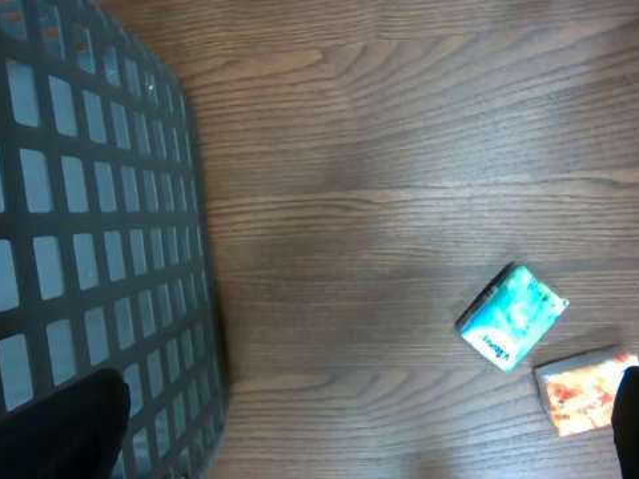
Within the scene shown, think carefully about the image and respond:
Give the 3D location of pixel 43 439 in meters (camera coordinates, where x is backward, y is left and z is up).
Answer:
(-0.069, 0.042, -0.030)

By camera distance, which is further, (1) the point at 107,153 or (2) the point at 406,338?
(2) the point at 406,338

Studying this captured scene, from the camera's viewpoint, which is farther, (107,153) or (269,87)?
(269,87)

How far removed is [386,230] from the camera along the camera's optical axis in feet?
1.202

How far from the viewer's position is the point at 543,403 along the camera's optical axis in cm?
35.0

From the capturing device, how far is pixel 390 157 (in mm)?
361

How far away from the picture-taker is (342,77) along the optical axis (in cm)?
36.5

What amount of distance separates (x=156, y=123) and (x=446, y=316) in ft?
0.875

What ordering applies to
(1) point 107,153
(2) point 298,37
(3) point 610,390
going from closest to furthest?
(1) point 107,153, (3) point 610,390, (2) point 298,37

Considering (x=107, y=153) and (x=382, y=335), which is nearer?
(x=107, y=153)

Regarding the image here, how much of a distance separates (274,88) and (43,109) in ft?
0.717

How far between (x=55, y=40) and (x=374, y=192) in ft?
0.779

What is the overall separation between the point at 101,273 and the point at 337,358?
22.6 centimetres

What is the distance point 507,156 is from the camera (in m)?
0.342

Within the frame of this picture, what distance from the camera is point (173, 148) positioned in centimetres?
32.1

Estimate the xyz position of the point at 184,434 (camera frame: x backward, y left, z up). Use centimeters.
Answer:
(-28.2, 8.5, -12.4)

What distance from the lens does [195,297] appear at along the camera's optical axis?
1.076 feet

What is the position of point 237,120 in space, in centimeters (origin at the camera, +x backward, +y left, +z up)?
(-38.5, 7.1, 10.4)

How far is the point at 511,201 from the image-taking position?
0.344 metres

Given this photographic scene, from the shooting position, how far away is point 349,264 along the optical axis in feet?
1.230

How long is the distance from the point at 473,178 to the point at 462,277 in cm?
8.3

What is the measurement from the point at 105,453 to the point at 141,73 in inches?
10.07

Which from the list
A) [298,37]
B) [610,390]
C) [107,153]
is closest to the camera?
[107,153]
